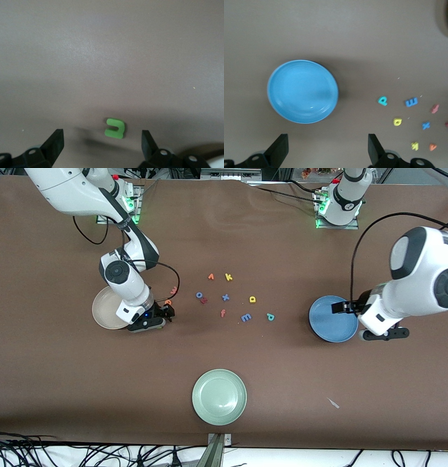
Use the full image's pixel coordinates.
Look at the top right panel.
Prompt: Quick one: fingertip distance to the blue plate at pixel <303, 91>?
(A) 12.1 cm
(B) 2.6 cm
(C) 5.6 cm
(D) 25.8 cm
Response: D

